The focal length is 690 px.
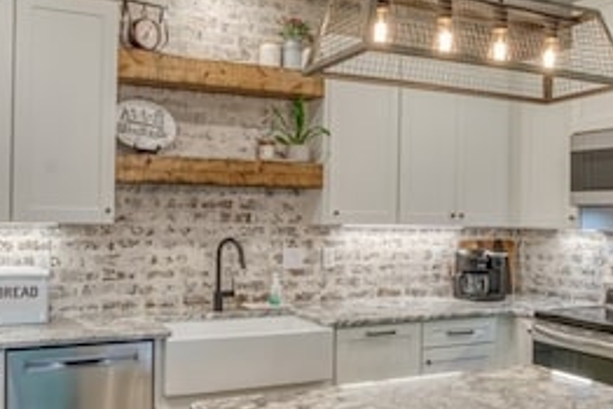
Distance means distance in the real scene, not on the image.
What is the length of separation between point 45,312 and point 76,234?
479mm

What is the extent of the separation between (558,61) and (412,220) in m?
2.30

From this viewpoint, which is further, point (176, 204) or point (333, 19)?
point (176, 204)

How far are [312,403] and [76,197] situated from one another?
1880 millimetres

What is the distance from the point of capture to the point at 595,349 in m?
3.52

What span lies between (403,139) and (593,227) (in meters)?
1.25

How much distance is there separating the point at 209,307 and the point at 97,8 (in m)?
1.70

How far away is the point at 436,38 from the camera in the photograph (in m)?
1.77

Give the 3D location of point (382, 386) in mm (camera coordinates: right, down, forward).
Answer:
(242, 587, 2184)

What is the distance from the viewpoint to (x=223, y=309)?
3.86 metres

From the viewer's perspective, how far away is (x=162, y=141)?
3.76 metres

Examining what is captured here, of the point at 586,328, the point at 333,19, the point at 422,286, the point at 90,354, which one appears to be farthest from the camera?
the point at 422,286

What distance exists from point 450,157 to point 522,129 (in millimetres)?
592

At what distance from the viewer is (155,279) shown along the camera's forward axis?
3781 mm

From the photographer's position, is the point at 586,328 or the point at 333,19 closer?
the point at 333,19

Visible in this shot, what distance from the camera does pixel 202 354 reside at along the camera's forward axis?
3.23m

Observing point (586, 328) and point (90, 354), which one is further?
point (586, 328)

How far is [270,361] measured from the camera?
3.41 m

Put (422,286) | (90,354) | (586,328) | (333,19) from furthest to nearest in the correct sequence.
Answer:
1. (422,286)
2. (586,328)
3. (90,354)
4. (333,19)

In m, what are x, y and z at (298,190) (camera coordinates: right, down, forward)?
(-0.05, -0.08, 4.16)

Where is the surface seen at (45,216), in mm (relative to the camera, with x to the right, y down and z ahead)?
(-1244, 60, 3264)

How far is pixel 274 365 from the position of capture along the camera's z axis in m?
3.42

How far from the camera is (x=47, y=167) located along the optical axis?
328cm
